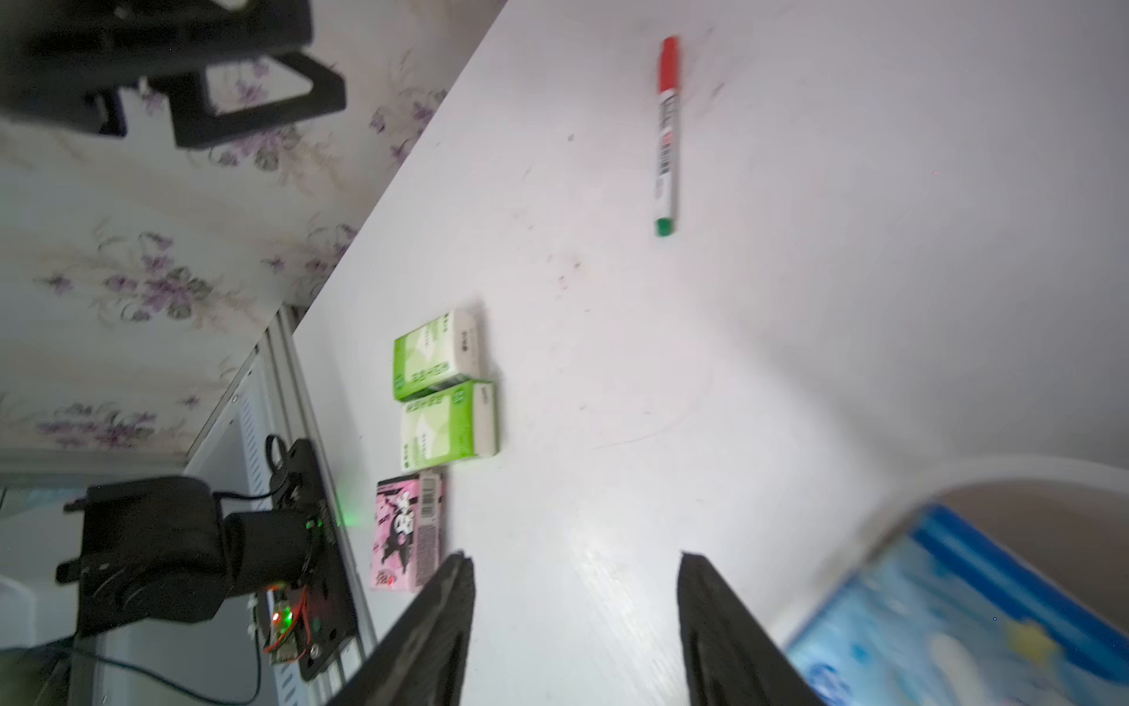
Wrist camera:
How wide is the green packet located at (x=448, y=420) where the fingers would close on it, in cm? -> It measures about 4.8 cm.
